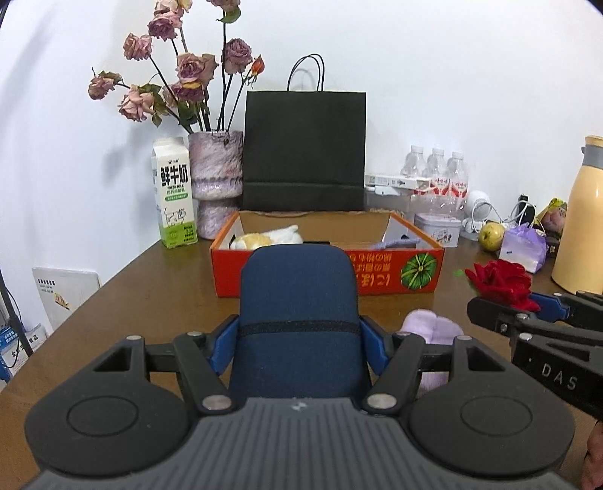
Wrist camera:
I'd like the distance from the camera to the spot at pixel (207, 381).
around 0.068 m
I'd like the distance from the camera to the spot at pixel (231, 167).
around 0.568 m
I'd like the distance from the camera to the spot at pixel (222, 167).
around 0.557 m
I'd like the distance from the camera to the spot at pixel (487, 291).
around 0.158 m
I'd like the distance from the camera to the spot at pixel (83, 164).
around 0.655 m
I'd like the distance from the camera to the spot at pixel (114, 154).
around 0.652 m
